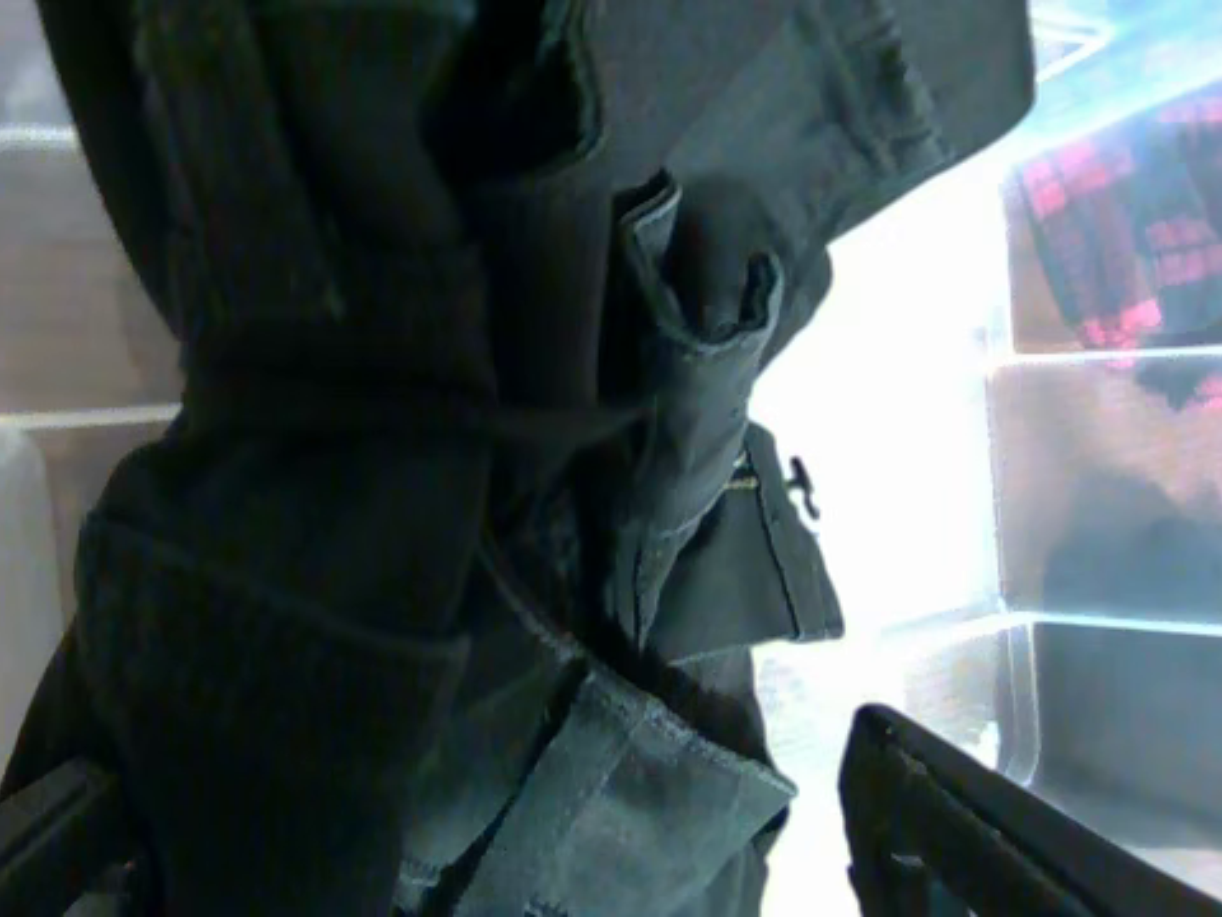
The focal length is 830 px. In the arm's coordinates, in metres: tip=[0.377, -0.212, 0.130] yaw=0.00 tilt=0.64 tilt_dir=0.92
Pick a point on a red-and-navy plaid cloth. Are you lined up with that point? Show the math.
Red-and-navy plaid cloth: at (1169, 199)
Where the gripper would land, going straight down: (491, 753)
Offset right in the picture ~ 0.320 m
Offset up in the picture ~ 0.143 m
Picture right, in the arm's axes = (cos(yaw), sin(yaw)) = (cos(0.00), sin(0.00)) = (1.000, 0.000)
Picture up, in the arm's axes = (-sin(yaw), cos(yaw)) = (0.000, 1.000)
Move = offset right * picture right + offset up * picture up = 0.320 * (1.000, 0.000) + 0.143 * (0.000, 1.000) = (0.320, 0.143) m
New position = tip + move = (0.377, -0.212) + (0.320, 0.143) = (0.697, -0.069) m
Distance to move = sqrt(0.320**2 + 0.143**2) = 0.350 m
Lined up (within 0.02 m)? 0.350 >= 0.02, so no
